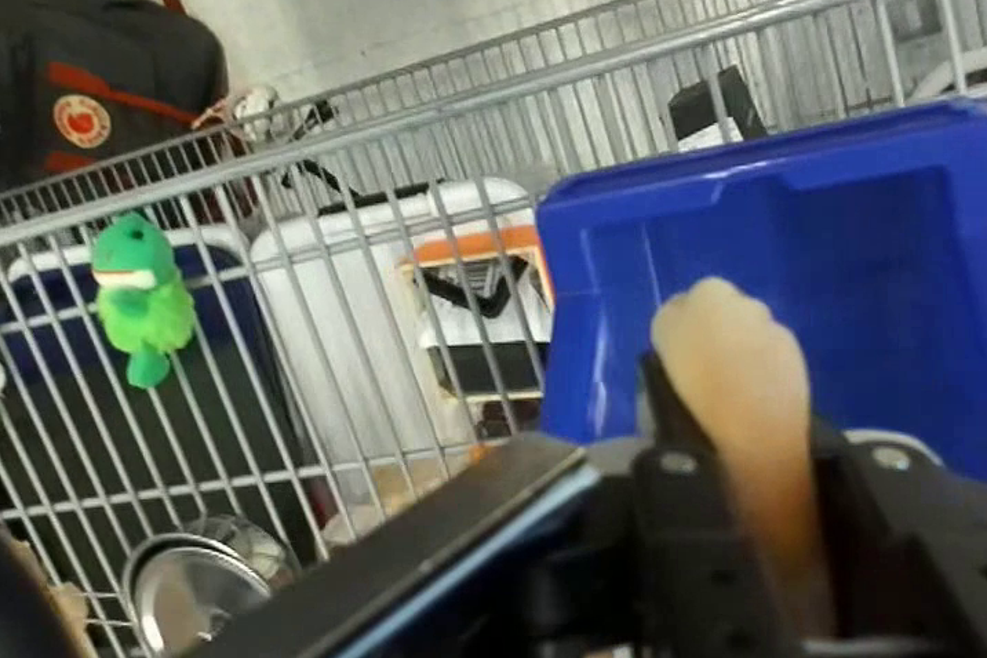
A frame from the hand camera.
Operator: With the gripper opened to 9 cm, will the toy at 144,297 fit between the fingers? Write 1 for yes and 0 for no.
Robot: 1
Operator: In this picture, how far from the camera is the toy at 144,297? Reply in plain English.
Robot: The camera is separated from the toy at 144,297 by 45 cm.
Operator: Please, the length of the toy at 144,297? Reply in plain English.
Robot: The real-world length of the toy at 144,297 comes to approximately 7 cm.
